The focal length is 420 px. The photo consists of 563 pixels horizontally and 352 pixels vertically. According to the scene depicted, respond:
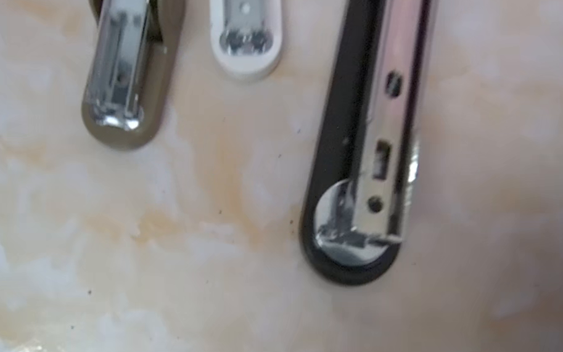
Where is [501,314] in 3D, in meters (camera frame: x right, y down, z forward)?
(0.082, 0.048, 0.151)

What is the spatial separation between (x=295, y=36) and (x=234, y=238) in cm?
7.9

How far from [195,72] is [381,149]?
0.261ft

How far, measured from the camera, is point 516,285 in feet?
0.50

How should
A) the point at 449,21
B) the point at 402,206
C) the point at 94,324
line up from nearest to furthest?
the point at 402,206 → the point at 94,324 → the point at 449,21

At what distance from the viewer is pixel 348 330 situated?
0.488 feet

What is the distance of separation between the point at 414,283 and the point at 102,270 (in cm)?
11.6

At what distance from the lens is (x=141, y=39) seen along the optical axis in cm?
14.9

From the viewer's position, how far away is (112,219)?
0.508 ft

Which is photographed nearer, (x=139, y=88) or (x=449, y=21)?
(x=139, y=88)

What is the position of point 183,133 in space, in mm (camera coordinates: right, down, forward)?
(-38, -15, 161)

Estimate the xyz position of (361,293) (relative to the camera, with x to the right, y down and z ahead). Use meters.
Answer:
(0.029, 0.041, 0.151)

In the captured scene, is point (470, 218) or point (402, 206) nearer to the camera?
point (402, 206)

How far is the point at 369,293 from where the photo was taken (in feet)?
0.50

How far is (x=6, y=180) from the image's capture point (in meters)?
0.16

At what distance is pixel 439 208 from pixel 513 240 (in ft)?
0.10

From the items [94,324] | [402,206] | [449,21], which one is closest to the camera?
[402,206]

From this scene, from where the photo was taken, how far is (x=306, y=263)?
15.3 centimetres

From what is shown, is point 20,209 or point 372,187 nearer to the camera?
point 372,187

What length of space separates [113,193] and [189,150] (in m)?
0.03

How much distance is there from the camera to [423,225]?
15.6 centimetres

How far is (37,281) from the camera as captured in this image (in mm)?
150

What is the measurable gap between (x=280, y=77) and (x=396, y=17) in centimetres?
4.8
